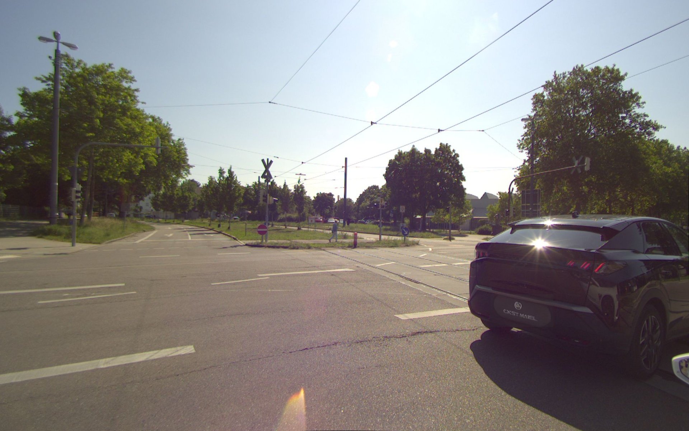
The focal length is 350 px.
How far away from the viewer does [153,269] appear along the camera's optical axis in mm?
9217

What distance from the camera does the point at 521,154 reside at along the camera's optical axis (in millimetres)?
45555

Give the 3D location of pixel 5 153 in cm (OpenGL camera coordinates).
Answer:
(-3034, 548, -3140)

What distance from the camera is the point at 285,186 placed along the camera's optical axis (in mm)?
51183

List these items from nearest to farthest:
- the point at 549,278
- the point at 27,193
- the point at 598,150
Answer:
the point at 549,278 < the point at 598,150 < the point at 27,193

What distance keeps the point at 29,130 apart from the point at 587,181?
2040 inches

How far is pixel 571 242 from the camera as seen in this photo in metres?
3.28

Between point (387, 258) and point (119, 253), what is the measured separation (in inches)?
407

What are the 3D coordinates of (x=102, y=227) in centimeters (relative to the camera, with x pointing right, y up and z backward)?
(-1851, -72, -2671)

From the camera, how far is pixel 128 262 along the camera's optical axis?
34.6 ft

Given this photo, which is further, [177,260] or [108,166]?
[108,166]

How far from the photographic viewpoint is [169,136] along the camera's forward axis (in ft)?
171

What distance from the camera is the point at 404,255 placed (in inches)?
554

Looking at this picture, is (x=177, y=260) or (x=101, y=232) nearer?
(x=177, y=260)

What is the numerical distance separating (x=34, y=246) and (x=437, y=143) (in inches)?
1919

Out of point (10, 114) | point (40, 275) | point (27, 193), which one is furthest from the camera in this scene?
point (27, 193)

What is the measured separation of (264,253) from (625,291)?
12.4 meters

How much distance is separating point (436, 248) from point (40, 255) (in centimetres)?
1650

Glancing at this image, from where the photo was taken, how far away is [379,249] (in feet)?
53.7

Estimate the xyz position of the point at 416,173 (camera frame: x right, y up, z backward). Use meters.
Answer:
(10.43, 6.46, -53.39)

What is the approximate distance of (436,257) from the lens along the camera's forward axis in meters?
13.7

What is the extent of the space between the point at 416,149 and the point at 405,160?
2.57 meters

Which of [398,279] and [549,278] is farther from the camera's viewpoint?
[398,279]
